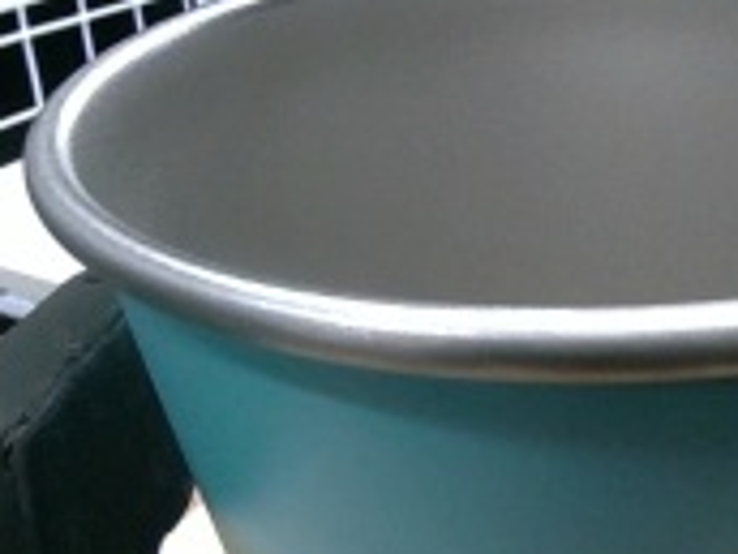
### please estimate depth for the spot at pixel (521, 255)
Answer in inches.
~4.9 inches

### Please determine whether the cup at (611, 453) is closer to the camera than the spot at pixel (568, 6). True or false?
True

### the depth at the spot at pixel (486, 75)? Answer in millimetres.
~120 millimetres

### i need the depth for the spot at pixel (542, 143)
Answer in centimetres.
~12.2 centimetres

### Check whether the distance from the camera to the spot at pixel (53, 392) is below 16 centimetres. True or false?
True

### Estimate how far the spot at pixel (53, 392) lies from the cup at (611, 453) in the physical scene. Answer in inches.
~1.8 inches

